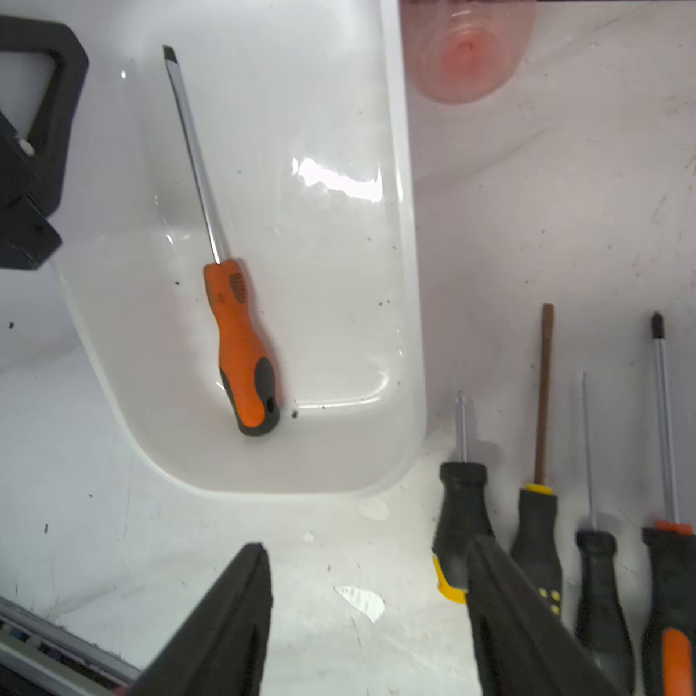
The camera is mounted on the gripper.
in gripper frame, up/down to the black screwdriver at (601, 627) (cm)? Format: JSON Count down as positive.
Answer: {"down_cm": 10.0}
What left-right shift would put the TCP in line with the black screwdriver at (601, 627) (cm)? Format: JSON Use signs: + is right.
Answer: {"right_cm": 10.7}
If the end effector travels 7.1cm straight along where it's pointed, does it stop short of the black screwdriver at (601, 627)? Format: JSON
Answer: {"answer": false}
Would you say the small black-handled screwdriver at (462, 523) is less than 6cm from the gripper's fingertips? Format: JSON
Answer: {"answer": false}
